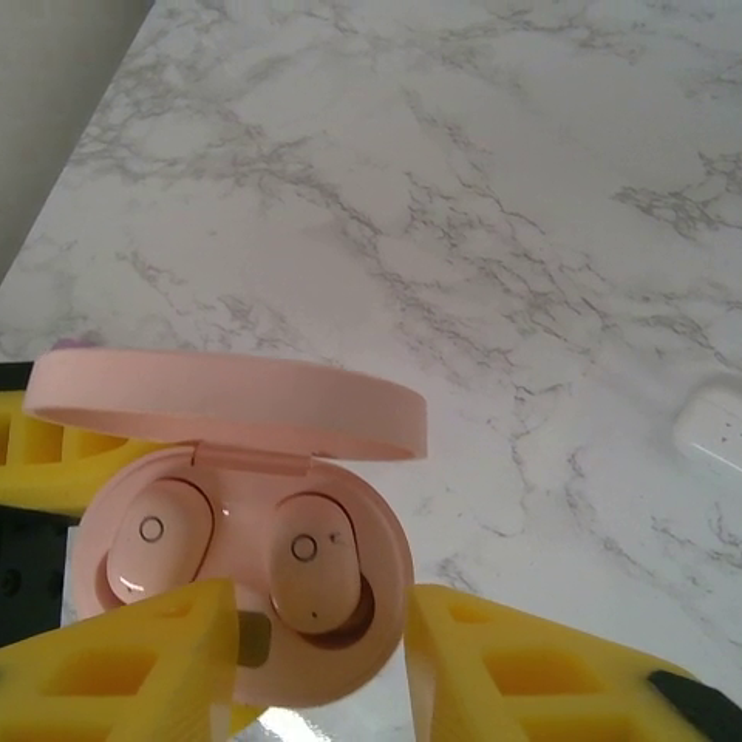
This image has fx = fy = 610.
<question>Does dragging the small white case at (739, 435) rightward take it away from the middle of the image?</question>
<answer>yes</answer>
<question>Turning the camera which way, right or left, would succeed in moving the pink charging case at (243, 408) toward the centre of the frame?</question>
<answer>left</answer>
